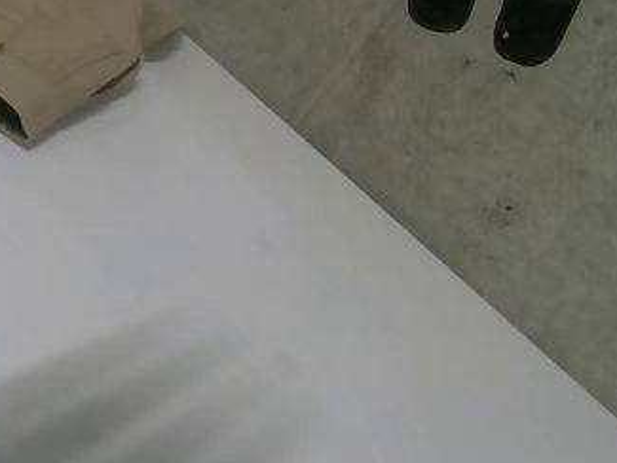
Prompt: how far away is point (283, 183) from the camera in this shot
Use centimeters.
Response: 65.0cm

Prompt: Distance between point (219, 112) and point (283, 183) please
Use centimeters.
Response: 9.7cm

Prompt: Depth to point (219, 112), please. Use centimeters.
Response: 68.5cm

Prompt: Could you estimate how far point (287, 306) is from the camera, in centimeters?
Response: 48.6cm

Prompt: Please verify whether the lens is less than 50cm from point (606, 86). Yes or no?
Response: No

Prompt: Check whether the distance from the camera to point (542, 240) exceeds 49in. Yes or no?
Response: No

